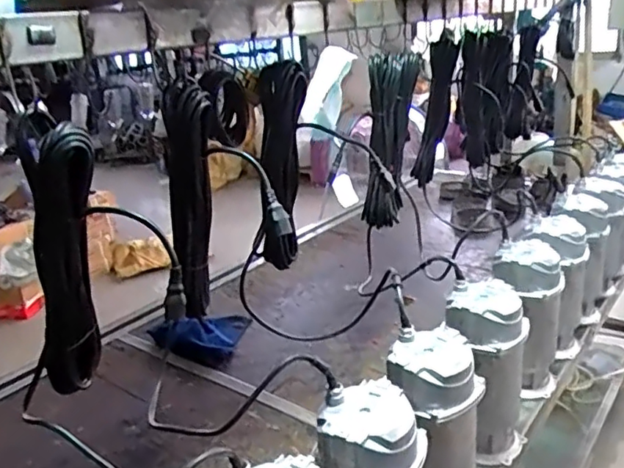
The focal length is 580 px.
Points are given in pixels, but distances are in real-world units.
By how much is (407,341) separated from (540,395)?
1.582 ft

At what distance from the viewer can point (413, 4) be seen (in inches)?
52.59

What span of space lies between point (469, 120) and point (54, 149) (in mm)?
1239

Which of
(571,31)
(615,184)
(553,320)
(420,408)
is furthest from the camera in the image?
(571,31)

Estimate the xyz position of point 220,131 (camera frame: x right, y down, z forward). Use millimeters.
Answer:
(-128, -144, 812)

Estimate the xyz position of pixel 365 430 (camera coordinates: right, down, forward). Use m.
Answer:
(0.063, 0.228, 0.670)

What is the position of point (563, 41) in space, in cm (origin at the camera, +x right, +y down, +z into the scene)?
(99.2, -76.0, 228.0)

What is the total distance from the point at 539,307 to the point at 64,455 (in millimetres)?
937

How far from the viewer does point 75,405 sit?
1.214m

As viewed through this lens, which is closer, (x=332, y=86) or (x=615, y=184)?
(x=332, y=86)

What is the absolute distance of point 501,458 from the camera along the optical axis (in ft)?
3.284

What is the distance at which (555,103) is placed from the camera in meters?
2.374

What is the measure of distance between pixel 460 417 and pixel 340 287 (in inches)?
39.95

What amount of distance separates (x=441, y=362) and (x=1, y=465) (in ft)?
2.824

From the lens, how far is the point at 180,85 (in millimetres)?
762

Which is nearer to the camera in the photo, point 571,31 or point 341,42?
point 341,42

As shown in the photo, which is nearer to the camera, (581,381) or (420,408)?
(420,408)

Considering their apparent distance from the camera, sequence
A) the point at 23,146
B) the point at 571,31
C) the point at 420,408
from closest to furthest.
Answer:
the point at 23,146 < the point at 420,408 < the point at 571,31

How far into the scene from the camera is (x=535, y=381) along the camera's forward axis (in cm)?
115.6

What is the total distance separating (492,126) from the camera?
1.635m

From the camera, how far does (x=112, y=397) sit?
125.6 centimetres

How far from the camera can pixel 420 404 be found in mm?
783

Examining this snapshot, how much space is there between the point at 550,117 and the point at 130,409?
1980 millimetres
